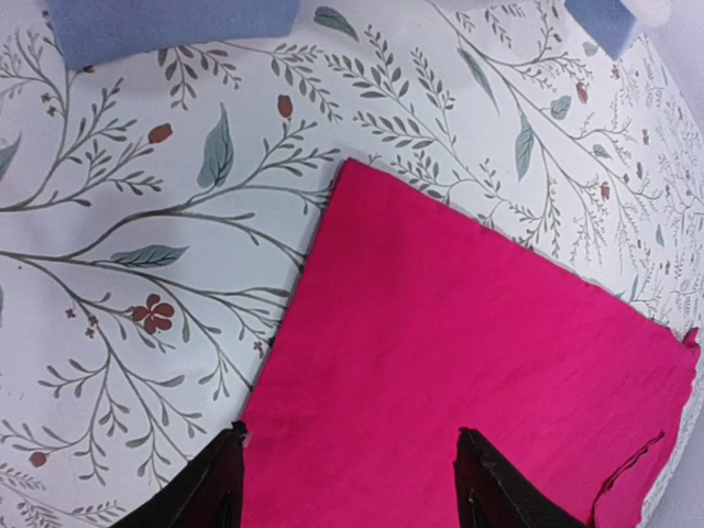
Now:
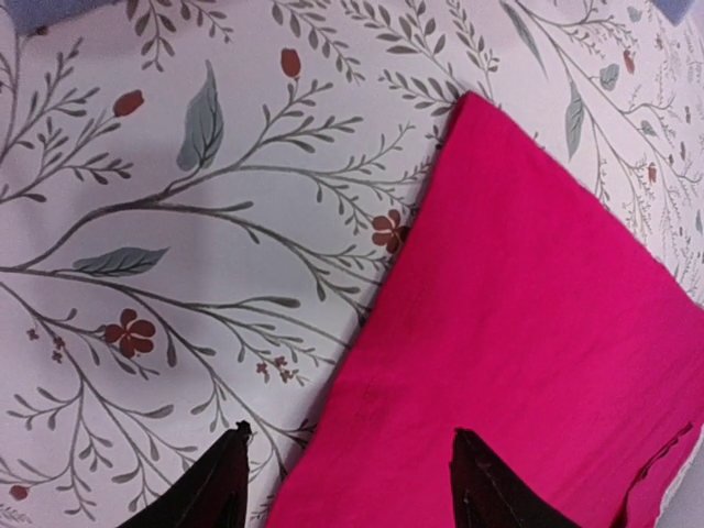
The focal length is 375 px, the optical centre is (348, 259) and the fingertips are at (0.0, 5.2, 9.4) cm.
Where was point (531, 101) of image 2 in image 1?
[482, 132]
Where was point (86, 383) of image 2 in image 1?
[112, 355]
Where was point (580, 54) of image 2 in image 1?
[531, 89]
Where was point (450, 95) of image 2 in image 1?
[411, 130]
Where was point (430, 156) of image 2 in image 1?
[394, 180]
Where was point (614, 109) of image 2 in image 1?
[564, 135]
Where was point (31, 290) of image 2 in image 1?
[73, 277]
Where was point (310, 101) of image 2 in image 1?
[300, 136]
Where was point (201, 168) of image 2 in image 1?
[216, 186]
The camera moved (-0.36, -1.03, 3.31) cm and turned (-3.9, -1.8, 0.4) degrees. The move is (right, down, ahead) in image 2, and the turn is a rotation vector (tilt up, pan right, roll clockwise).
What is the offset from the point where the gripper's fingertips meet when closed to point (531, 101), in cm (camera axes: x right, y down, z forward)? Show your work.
Same point in image 1: (482, 132)
Lens distortion: too large to triangulate
Estimated depth ≈ 13.9 cm
Right of the camera ≈ 7.9 cm
Down from the camera ≈ -6.8 cm
From the fingertips = (right, down, depth) − fingertips = (7.9, -6.8, 13.9) − (0.0, 5.2, 9.4) = (7.9, -12.0, 4.5) cm
Between the fingers? no
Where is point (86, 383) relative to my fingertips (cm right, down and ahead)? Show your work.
Same point in image 1: (112, 355)
Lens distortion: too large to triangulate
Estimated depth ≈ 9.6 cm
Right of the camera ≈ -8.4 cm
Down from the camera ≈ 4.0 cm
From the fingertips = (right, down, depth) − fingertips = (-8.4, 4.0, 9.6) − (0.0, 5.2, 9.4) = (-8.4, -1.2, 0.2) cm
Between the fingers? no
